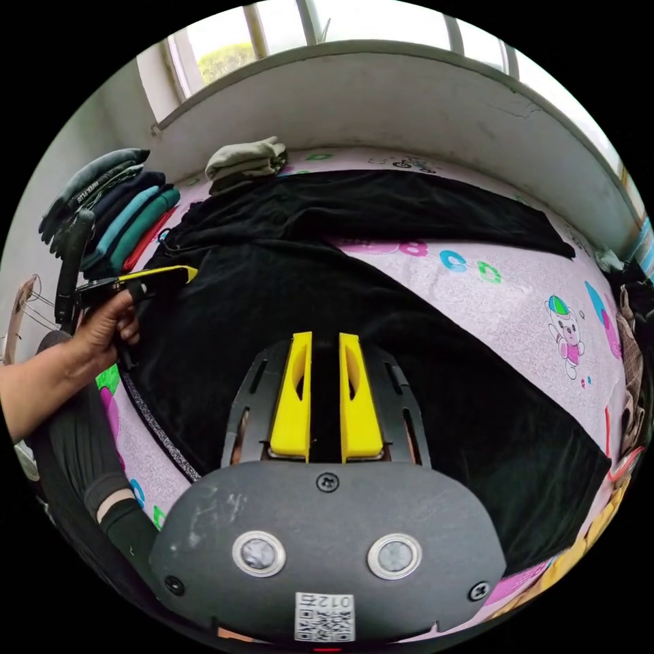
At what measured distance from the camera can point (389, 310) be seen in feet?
0.723

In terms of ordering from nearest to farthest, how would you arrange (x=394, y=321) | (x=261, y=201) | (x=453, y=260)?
(x=394, y=321), (x=453, y=260), (x=261, y=201)

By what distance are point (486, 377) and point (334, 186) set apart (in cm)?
48.1

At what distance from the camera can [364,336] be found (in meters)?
0.208

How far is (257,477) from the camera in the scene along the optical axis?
1.70 inches

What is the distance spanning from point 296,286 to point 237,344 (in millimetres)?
108

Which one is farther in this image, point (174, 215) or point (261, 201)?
point (174, 215)

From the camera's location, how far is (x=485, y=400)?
0.154 metres

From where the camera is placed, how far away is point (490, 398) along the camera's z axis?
0.503ft

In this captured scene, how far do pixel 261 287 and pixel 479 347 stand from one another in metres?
0.295

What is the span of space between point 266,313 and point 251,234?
192mm

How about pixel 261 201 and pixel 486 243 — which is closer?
pixel 486 243

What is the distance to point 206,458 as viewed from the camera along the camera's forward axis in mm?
161

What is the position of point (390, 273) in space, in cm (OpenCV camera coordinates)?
(8.8, -8.5, 25.9)

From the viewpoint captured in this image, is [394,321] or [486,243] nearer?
[394,321]

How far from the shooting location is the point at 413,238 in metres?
0.292

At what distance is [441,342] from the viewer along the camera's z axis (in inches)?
7.55

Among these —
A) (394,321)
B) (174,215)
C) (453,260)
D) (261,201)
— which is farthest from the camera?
(174,215)

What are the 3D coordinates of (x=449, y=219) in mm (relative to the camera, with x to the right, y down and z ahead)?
(241, -228, 298)

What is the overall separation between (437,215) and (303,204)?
10.82 inches

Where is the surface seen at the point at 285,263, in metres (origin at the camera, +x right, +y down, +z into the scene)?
(-0.065, -0.104, 0.273)

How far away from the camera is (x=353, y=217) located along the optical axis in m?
0.291

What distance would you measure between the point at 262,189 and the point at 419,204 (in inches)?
15.28
